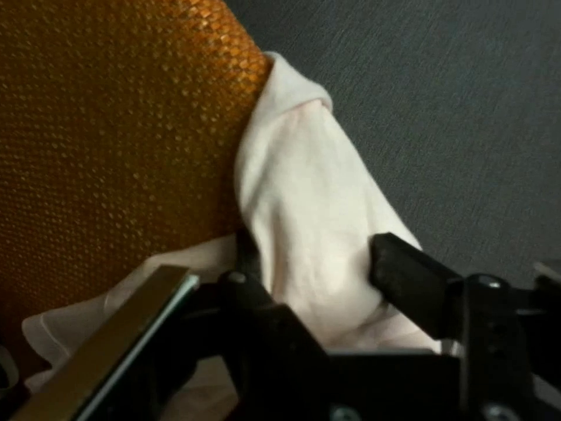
how far away is pixel (438,30) from pixel (24,46)
Measure in cm.
143.7
Please tell me whether pixel (428,64) or pixel (72,177) is farther from the camera.
pixel (428,64)
Say how far pixel (132,218) is from pixel (72,177). Measure in cm.
3.6
Camera-to-pixel (438,30) range? Measure in cm.
138.3
Is pixel (532,123) further back in the scene than pixel (132,218)?
Yes.
